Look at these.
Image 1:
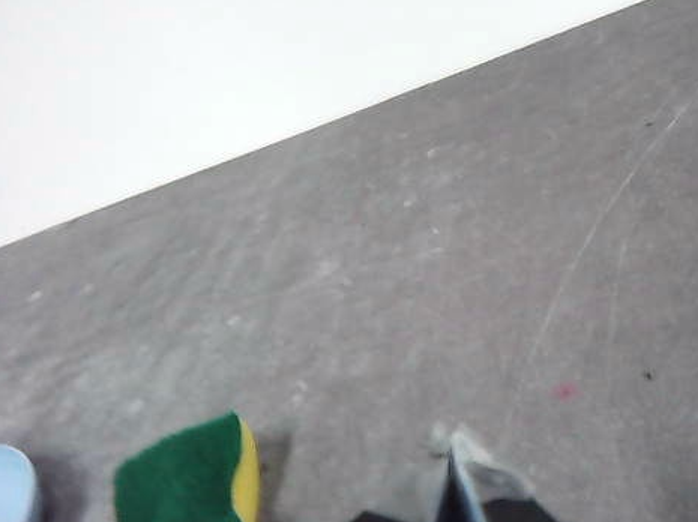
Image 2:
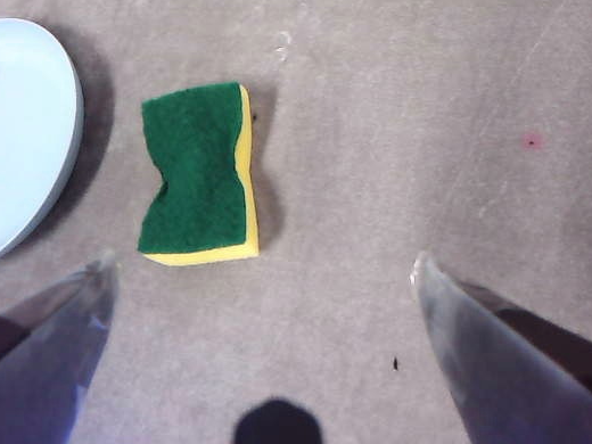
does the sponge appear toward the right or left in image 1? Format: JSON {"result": "left"}
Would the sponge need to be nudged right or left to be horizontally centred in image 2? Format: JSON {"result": "right"}
